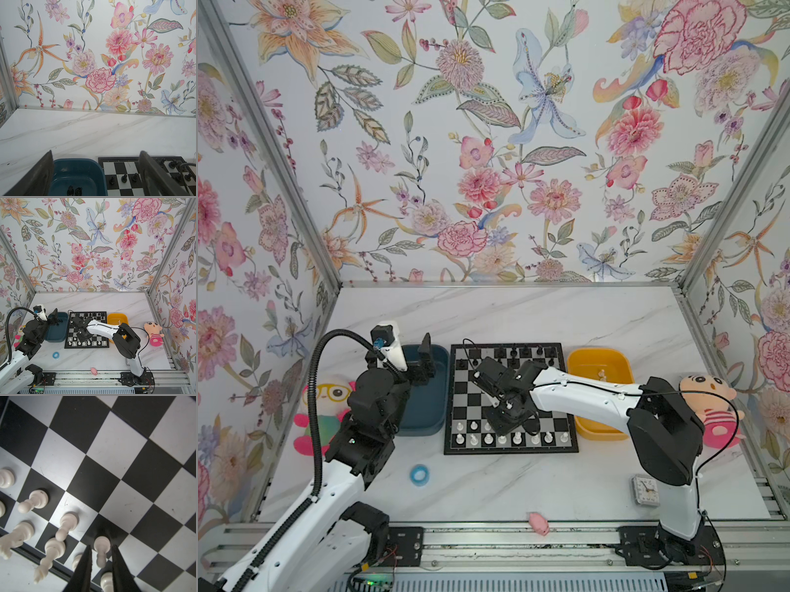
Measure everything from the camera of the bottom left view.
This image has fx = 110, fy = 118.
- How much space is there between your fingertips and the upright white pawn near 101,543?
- Roughly 0.8 centimetres.
